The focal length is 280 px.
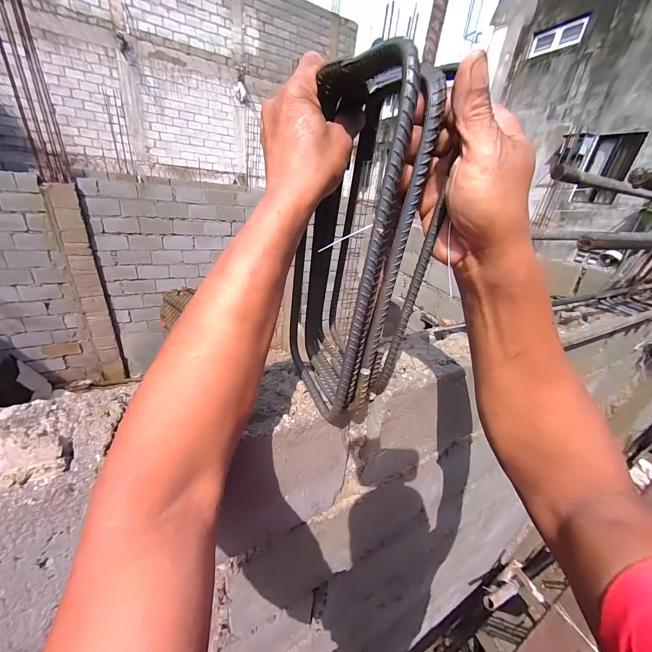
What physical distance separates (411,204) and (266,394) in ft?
0.819

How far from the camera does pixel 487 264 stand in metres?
0.208

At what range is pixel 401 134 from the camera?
6.69 inches

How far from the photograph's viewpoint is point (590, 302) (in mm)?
853

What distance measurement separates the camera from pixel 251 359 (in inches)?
8.49

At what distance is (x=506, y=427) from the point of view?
0.867 ft

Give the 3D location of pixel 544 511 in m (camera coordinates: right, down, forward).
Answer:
(0.201, 0.171, 0.259)

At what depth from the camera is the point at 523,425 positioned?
0.825ft

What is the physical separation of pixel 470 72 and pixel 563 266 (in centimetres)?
162.4

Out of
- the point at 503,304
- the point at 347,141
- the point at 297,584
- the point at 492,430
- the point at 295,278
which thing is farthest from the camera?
the point at 297,584

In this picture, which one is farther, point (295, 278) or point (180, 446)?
point (295, 278)

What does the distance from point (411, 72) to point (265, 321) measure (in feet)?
0.605

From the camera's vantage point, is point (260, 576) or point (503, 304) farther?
point (260, 576)

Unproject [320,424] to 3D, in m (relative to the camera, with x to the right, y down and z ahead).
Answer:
(-0.006, 0.109, 0.311)

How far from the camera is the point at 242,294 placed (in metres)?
0.212

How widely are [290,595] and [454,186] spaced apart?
2.038ft

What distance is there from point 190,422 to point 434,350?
37.3 cm

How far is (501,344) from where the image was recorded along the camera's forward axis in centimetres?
23.4

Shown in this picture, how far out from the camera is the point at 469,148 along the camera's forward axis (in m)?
0.183

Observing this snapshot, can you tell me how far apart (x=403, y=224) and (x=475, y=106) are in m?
0.080

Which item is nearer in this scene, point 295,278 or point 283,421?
point 283,421

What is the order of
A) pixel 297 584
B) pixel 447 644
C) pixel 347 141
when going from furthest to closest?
pixel 447 644 > pixel 297 584 > pixel 347 141

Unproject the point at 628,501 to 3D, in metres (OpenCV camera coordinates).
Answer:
(0.243, 0.141, 0.226)
